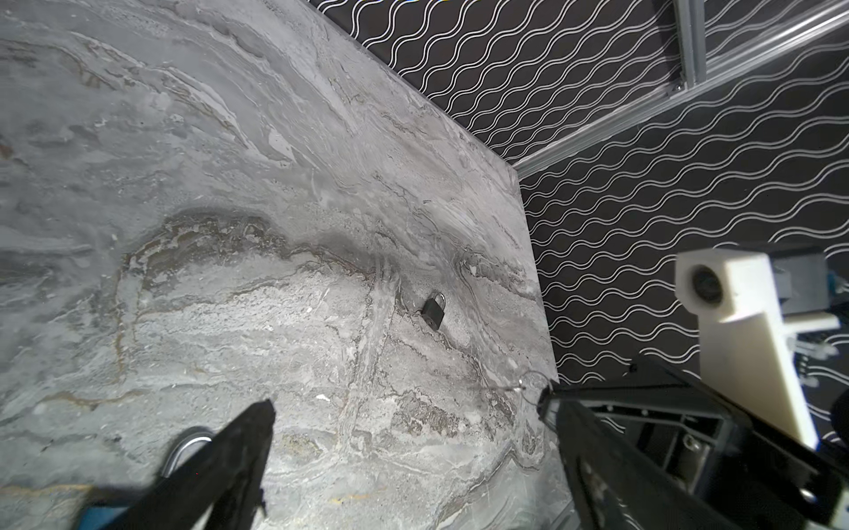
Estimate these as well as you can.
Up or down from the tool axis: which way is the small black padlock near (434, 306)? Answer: down
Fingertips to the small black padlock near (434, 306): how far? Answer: approx. 323 millimeters
